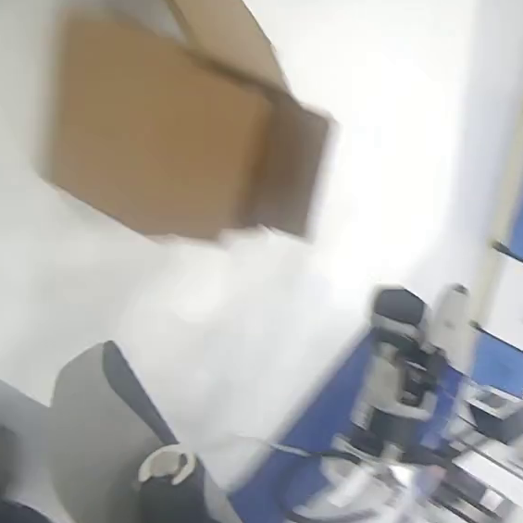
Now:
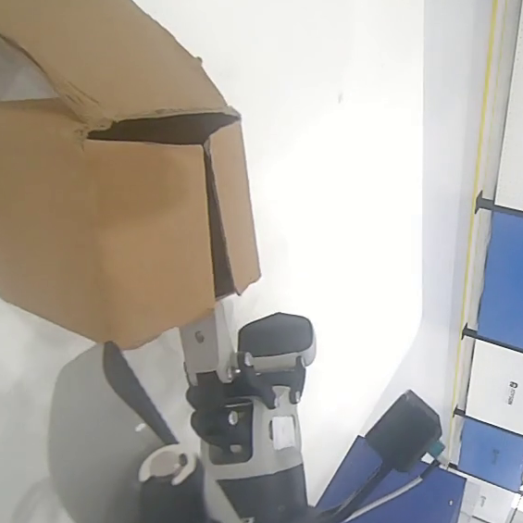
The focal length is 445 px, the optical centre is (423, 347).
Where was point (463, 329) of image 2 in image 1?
[491, 242]
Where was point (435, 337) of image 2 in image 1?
[459, 245]
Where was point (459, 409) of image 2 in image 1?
[475, 322]
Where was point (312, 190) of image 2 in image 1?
[343, 56]
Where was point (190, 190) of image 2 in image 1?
moved
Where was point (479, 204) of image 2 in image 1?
out of view
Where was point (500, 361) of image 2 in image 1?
out of view
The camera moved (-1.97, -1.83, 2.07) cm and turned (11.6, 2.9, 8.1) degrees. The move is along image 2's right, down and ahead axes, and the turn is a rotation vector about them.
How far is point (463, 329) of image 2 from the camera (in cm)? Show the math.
Same point in image 1: (491, 242)
Lens distortion: small
Corrected for the turn = (491, 242) rotated by (-11.6, -2.9, -8.1) degrees = (458, 327)
Disparity in x = 458 − 463 = -5 px, too small to triangulate
Depth ≈ 439.9 cm
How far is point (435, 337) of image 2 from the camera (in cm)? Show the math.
Same point in image 1: (459, 245)
Lens distortion: small
Corrected for the turn = (459, 245) rotated by (-11.6, -2.9, -8.1) degrees = (428, 334)
Disparity in x = 428 − 435 = -7 px, too small to triangulate
Depth ≈ 363.9 cm
